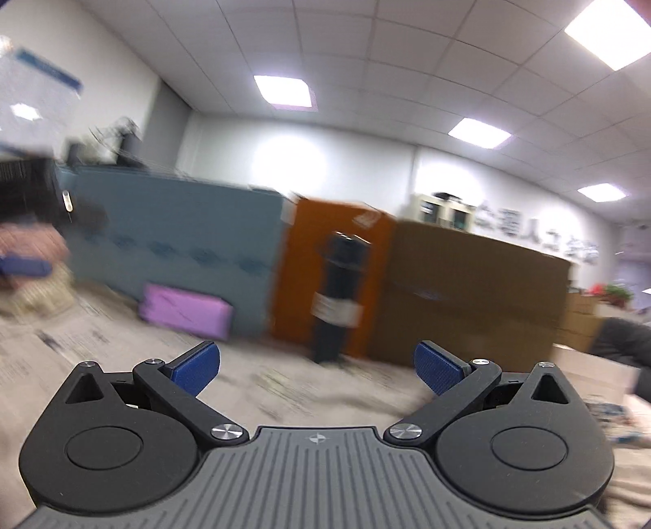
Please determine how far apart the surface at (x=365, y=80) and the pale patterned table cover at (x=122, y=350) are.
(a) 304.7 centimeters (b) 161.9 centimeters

a

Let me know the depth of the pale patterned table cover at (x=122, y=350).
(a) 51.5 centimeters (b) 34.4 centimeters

b

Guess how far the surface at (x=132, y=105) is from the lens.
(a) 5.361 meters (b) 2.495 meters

b

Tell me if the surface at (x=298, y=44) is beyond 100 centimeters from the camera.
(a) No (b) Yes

b

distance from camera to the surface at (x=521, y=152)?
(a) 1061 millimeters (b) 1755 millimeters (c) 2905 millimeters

c

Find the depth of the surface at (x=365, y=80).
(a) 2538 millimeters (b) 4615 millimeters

a

